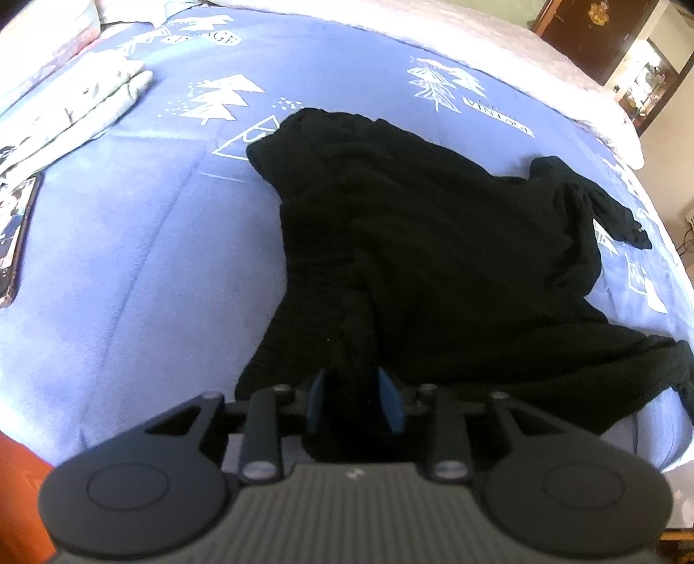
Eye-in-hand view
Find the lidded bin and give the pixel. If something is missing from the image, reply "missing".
missing
